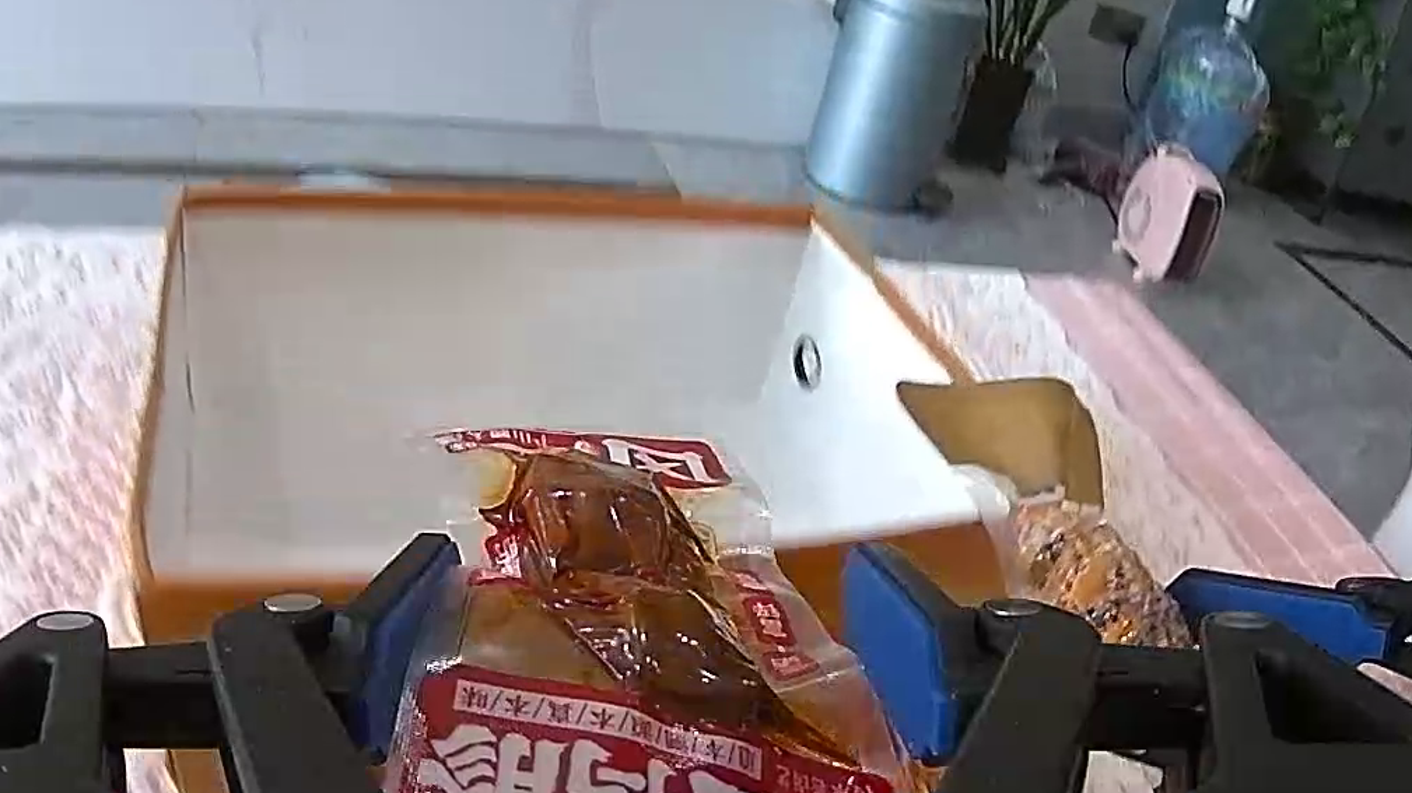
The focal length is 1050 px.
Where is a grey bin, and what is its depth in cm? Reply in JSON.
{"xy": [911, 32], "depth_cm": 165.4}
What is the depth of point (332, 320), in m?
0.436
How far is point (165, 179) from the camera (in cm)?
141.7
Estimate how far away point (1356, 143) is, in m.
2.347
